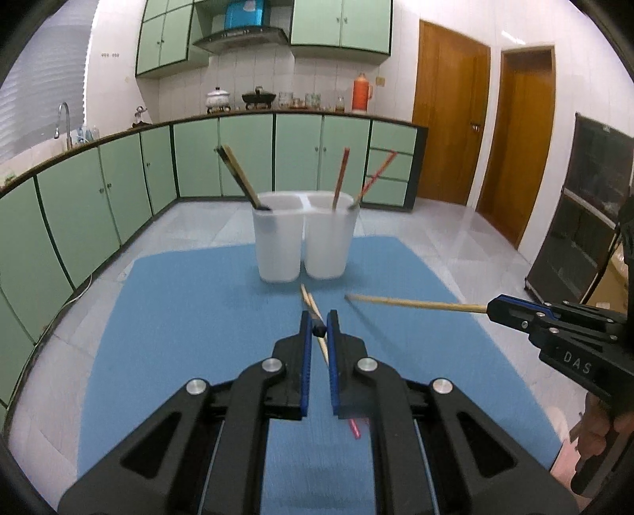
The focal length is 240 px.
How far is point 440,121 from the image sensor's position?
1988mm

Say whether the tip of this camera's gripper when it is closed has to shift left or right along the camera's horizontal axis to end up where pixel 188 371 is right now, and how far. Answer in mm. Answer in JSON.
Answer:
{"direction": "left", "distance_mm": 152}

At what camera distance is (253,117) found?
62.71 inches

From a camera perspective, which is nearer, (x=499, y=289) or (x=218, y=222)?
(x=499, y=289)

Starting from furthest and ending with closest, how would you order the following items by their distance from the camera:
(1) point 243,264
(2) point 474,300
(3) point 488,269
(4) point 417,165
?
(4) point 417,165
(3) point 488,269
(2) point 474,300
(1) point 243,264

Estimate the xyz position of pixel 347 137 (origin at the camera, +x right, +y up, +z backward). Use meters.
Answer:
(0.215, 0.929, -1.674)

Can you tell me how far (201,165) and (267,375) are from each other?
2172 millimetres

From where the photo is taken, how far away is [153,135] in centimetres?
138.1

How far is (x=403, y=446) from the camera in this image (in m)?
0.042

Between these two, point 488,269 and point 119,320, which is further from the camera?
point 488,269

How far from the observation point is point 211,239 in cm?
144.9

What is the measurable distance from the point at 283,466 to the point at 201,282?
0.298 metres

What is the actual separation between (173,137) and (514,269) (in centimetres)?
297.5

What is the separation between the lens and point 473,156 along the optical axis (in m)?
2.163

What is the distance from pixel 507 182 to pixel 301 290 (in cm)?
274.5

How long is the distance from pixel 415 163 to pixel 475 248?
83.6cm

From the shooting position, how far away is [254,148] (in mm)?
1741

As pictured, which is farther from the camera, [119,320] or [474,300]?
[474,300]

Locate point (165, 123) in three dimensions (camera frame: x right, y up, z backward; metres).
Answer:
(-1.284, 1.146, -1.499)

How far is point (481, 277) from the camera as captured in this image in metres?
1.295

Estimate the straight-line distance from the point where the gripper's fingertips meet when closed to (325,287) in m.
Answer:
0.246

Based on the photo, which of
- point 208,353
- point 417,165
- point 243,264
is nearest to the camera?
point 208,353

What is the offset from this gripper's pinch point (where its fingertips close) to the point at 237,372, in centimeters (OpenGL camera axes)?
(-9.2, -9.2, -11.1)

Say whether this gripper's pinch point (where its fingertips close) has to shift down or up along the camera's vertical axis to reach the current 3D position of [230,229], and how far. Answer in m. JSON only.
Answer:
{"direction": "up", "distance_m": 0.240}

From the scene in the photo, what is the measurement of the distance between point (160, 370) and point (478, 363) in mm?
406

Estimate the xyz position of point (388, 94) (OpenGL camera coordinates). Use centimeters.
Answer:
(66.4, 159.3, -189.2)

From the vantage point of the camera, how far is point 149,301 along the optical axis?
1.019 feet
